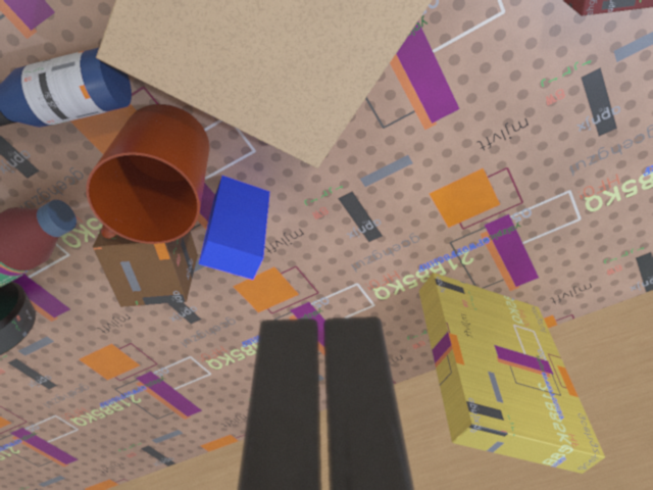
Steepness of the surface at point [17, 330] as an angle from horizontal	68 degrees
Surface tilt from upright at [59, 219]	1 degree
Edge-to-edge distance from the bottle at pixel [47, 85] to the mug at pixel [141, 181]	1.2 cm
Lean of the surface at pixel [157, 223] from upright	3 degrees
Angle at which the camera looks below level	50 degrees
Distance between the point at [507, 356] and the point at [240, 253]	27.1 cm
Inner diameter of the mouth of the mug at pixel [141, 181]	7.7 cm
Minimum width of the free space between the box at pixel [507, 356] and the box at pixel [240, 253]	18.9 cm
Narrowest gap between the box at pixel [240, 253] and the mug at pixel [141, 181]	1.3 cm
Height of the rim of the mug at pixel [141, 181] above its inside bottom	7.9 cm
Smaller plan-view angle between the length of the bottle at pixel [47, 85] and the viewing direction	79 degrees
